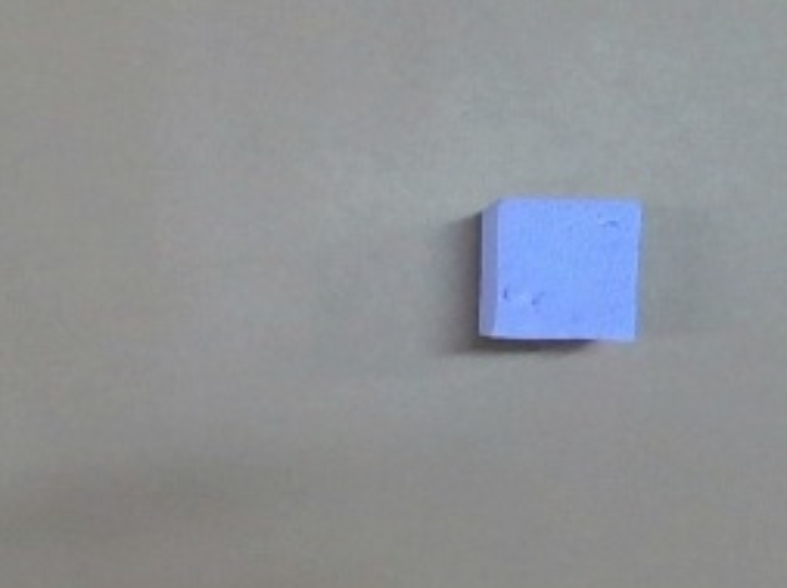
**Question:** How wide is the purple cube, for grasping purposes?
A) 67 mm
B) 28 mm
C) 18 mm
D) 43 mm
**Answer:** A

